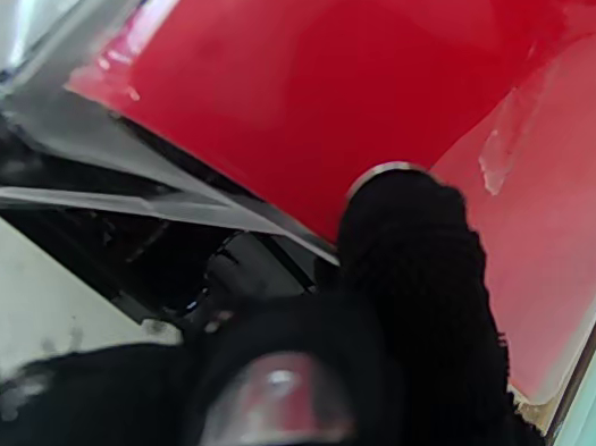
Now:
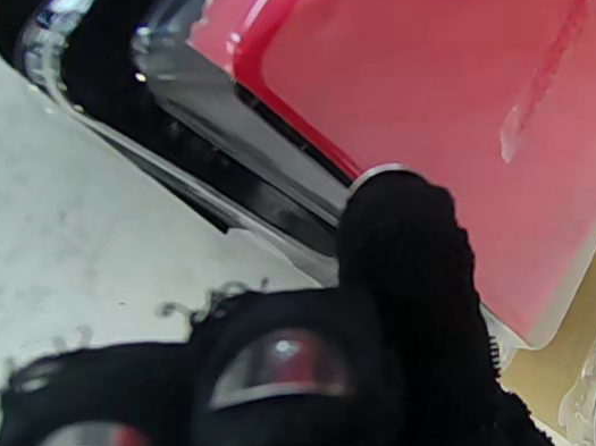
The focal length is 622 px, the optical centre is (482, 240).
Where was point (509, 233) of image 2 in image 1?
hidden
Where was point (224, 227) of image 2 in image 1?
hidden
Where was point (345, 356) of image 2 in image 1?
on the gripper
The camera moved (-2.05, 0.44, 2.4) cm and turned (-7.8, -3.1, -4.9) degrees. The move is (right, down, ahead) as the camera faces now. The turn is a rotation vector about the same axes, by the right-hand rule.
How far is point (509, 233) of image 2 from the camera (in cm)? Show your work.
Match in image 1: hidden, so can't triangulate
Estimated depth ≈ 17.7 cm
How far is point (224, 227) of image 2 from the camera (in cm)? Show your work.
Match in image 1: hidden, so can't triangulate
Estimated depth ≈ 16.8 cm
